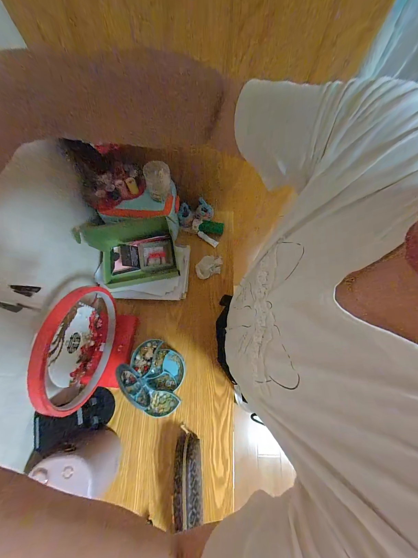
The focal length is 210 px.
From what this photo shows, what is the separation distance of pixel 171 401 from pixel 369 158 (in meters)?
0.535

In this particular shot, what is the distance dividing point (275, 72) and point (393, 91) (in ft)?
0.653

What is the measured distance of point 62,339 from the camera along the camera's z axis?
0.380 metres

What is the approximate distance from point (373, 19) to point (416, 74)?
0.188 m

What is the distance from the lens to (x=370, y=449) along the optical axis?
0.498 feet

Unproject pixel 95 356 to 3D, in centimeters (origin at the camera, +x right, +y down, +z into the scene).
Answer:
(-27.3, 18.7, 50.4)

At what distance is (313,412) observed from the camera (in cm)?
19.6

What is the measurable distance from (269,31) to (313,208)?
197 millimetres

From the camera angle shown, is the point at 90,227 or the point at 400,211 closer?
the point at 400,211

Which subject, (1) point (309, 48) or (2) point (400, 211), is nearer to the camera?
(2) point (400, 211)

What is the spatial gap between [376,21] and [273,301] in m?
0.470

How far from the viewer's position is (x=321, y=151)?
0.215m

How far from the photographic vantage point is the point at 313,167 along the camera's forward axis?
0.228 metres

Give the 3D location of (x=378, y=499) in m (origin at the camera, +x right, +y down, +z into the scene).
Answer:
(0.110, 0.143, 0.135)

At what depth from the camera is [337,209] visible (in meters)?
0.224

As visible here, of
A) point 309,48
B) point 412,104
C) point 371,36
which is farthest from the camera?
point 371,36

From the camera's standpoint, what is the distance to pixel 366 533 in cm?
12.7

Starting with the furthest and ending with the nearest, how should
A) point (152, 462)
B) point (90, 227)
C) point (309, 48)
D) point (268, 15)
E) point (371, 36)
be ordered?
point (90, 227), point (152, 462), point (371, 36), point (309, 48), point (268, 15)

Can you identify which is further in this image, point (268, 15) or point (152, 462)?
point (152, 462)

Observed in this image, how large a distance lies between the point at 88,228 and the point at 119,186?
14.9 cm

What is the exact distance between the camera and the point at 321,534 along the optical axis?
0.448 feet

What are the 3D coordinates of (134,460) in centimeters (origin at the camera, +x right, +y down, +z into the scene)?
(-17.9, 43.2, 49.8)

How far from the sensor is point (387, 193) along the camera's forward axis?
0.188 meters
